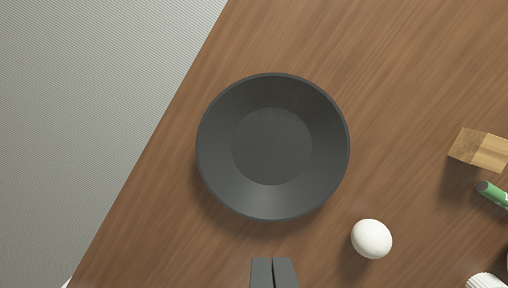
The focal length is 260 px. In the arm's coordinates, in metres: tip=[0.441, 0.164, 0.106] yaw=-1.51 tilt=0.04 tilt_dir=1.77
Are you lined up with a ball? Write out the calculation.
Ball: pixel (371, 239)
Going straight down, the gripper lands at: (265, 168)
Gap right in the image ≈ 0.104 m
Gap up in the image ≈ -0.061 m
Image right, in the arm's axes = (cos(yaw), sin(yaw)) = (cos(-1.51), sin(-1.51)) = (0.061, -0.998)
Image up, in the arm's axes = (-sin(yaw), cos(yaw)) = (0.998, 0.061)
Move = gap right × image right + gap up × image up = 0.104 × (0.061, -0.998) + (-0.061) × (0.998, 0.061) = (-0.055, -0.108) m
New position = tip + move = (0.441, 0.164) + (-0.055, -0.108) = (0.386, 0.056) m
Length of the move = √((-0.055)² + (-0.108)²) = 0.121 m
Lined up (within 0.02 m)? 0.121 ≥ 0.02, so no
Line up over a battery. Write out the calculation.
Battery: pixel (492, 193)
Going straight down, the gripper lands at: (265, 168)
Gap right in the image ≈ 0.232 m
Gap up in the image ≈ -0.022 m
Image right, in the arm's axes = (cos(yaw), sin(yaw)) = (cos(-1.51), sin(-1.51)) = (0.061, -0.998)
Image up, in the arm's axes = (-sin(yaw), cos(yaw)) = (0.998, 0.061)
Move = gap right × image right + gap up × image up = 0.232 × (0.061, -0.998) + (-0.022) × (0.998, 0.061) = (-0.008, -0.233) m
New position = tip + move = (0.441, 0.164) + (-0.008, -0.233) = (0.433, -0.069) m
Length of the move = √((-0.008)² + (-0.233)²) = 0.233 m
Already lined up (within 0.02 m)? 0.233 ≥ 0.02, so no
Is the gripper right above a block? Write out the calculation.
Block: pixel (480, 150)
Going straight down, the gripper lands at: (265, 168)
Gap right in the image ≈ 0.196 m
Gap up in the image ≈ 0.028 m
Image right, in the arm's axes = (cos(yaw), sin(yaw)) = (cos(-1.51), sin(-1.51)) = (0.061, -0.998)
Image up, in the arm's axes = (-sin(yaw), cos(yaw)) = (0.998, 0.061)
Move = gap right × image right + gap up × image up = 0.196 × (0.061, -0.998) + 0.028 × (0.998, 0.061) = (0.040, -0.194) m
New position = tip + move = (0.441, 0.164) + (0.040, -0.194) = (0.481, -0.030) m
Length of the move = √(0.040² + (-0.194)²) = 0.198 m
Lined up (within 0.02 m)? 0.198 ≥ 0.02, so no
